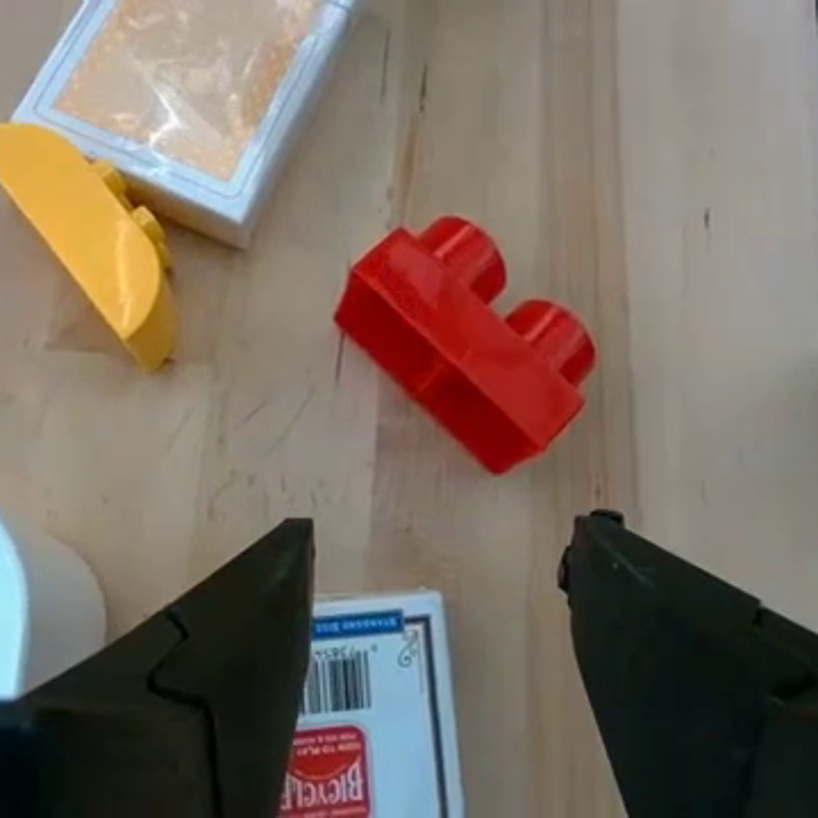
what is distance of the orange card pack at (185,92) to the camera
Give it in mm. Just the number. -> 195
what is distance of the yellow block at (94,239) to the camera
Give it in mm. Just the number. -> 171
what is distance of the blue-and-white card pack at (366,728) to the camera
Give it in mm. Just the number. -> 169
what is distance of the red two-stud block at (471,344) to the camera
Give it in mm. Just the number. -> 176
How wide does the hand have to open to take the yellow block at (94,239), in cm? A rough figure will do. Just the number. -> 2
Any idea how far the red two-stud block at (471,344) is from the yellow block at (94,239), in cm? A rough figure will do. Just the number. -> 9
